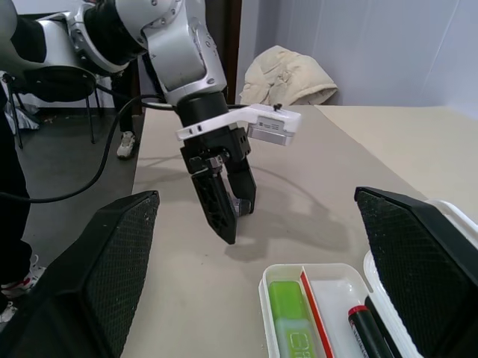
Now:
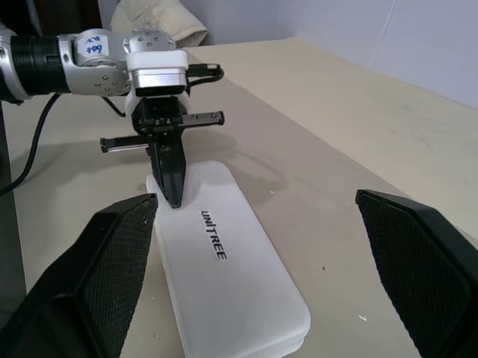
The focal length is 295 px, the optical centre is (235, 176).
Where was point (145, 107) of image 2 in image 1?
moved
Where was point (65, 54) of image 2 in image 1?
moved
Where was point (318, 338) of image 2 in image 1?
out of view
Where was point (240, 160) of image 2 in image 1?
hidden
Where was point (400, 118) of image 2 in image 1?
out of view
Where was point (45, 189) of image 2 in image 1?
[156, 236]
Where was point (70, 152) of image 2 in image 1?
[188, 199]
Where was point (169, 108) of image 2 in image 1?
moved
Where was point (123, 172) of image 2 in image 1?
[237, 237]
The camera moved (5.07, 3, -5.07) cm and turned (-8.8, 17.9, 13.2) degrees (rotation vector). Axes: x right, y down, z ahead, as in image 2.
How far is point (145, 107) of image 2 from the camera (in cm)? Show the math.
Same point in image 1: it moved, so can't triangulate
Depth ~ 25.6 cm
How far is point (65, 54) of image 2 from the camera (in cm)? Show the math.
Same point in image 1: it moved, so can't triangulate
Depth ~ 27.4 cm
